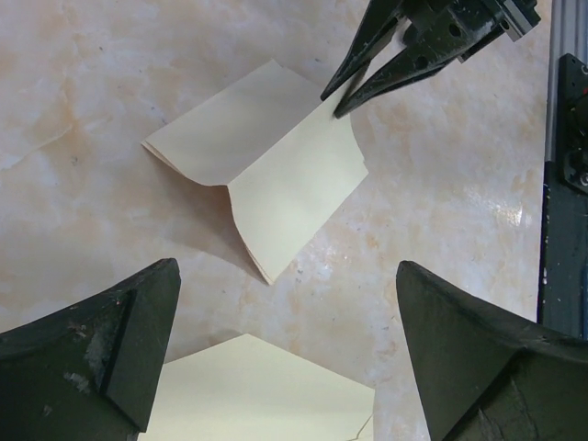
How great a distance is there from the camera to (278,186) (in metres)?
0.28

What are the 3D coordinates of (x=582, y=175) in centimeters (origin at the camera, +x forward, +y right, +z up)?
(48.1, 34.6, 5.5)

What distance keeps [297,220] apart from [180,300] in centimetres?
10.2

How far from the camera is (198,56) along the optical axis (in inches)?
12.21

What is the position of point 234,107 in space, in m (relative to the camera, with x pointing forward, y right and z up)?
(0.311, -0.047, 0.089)

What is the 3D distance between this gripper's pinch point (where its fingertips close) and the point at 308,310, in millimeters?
159

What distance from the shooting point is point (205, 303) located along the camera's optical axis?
26.8 centimetres

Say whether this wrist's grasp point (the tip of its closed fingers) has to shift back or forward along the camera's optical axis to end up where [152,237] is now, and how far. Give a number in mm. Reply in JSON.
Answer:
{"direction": "forward", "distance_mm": 115}

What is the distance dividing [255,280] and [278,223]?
0.04m

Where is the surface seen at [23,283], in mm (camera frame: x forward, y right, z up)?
(227, -159, -37)

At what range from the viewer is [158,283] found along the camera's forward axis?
12.5 cm

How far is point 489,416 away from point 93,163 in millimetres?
260

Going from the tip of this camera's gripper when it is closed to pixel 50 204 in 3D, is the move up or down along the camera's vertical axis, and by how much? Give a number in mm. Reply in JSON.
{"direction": "up", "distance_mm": 29}

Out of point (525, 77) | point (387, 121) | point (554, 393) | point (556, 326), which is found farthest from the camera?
point (525, 77)

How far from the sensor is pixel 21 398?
6.1 centimetres

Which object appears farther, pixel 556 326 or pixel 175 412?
pixel 556 326

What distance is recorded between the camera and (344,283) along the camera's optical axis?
31.8 cm

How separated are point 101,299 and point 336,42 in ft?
1.14

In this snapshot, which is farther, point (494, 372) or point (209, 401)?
point (209, 401)

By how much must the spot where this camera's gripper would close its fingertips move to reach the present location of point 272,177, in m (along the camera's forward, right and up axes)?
(0.127, -0.012, 0.049)

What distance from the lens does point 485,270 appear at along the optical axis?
0.39 meters

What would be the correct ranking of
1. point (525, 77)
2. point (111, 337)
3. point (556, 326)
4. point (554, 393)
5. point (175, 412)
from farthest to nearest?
point (525, 77)
point (556, 326)
point (175, 412)
point (111, 337)
point (554, 393)

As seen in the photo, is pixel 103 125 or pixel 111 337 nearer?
pixel 111 337

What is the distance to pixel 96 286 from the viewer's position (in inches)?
9.55

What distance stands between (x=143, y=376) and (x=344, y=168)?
0.25m

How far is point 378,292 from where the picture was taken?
13.00 inches

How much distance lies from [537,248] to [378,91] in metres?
0.29
